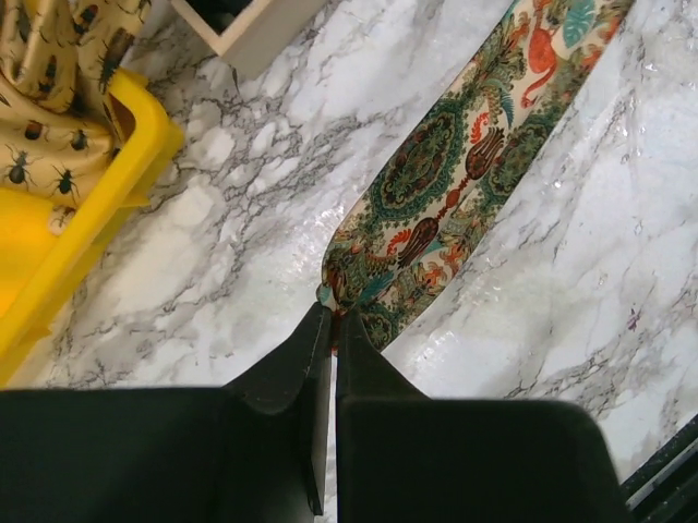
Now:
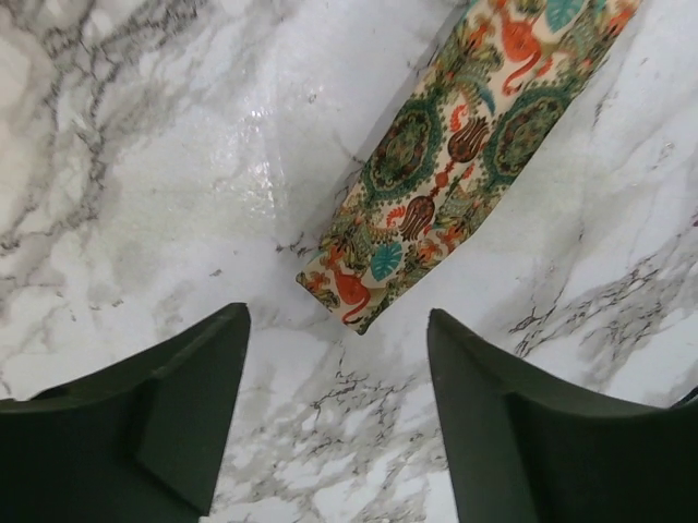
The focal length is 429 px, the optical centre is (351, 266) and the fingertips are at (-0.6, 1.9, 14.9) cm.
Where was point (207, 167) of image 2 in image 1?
[307, 269]
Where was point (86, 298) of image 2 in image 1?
[209, 349]
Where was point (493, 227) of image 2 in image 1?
[490, 321]
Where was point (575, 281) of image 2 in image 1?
[549, 363]
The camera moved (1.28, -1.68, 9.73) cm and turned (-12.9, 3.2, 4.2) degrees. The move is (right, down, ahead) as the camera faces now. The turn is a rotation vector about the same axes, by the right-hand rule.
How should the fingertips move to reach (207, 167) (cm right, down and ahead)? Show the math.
In image 1: (307, 269)
Lens distortion: small
Corrected for the turn = (307, 269) rotated by (12.9, -3.2, -4.2) degrees = (278, 175)
Shift in x = 278 - 207 = 71 px
Pixels from centre = 278 - 351 = -73 px
Depth = (focal length * move right - pixels from centre * move ahead) / shift = (429 * 1.28 - (-73) * 9.73) / 71 = (549.12 - (-710.29)) / 71 = 1259.41 / 71 = 17.7 cm
Right of the camera = (x - centre x) * depth / focal length = (207 - 351) * 17.7 / 429 = -5.9 cm
Down from the camera = (y - centre y) * depth / focal length = (167 - 266) * 17.7 / 429 = -4.1 cm
From the fingertips = (right, down, depth) - fingertips = (-5.9, -4.1, 17.7) - (-0.6, 1.9, 14.9) = (-5.3, -6.0, 2.8) cm
Would the fingertips close on that exact spot? no
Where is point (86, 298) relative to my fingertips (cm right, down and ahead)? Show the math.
In image 1: (209, 349)
Lens distortion: small
Corrected for the turn = (209, 349) rotated by (12.9, -3.2, -4.2) degrees = (188, 263)
Shift in x = 188 - 86 = 102 px
Pixels from centre = 188 - 351 = -163 px
Depth = (focal length * move right - pixels from centre * move ahead) / shift = (429 * 1.28 - (-163) * 9.73) / 102 = (549.12 - (-1585.99)) / 102 = 2135.11 / 102 = 20.9 cm
Right of the camera ≈ -13.1 cm
Down from the camera ≈ 1.6 cm
From the fingertips = (right, down, depth) - fingertips = (-13.1, 1.6, 20.9) - (-0.6, 1.9, 14.9) = (-12.5, -0.3, 6.0) cm
Would the fingertips close on that exact spot? no
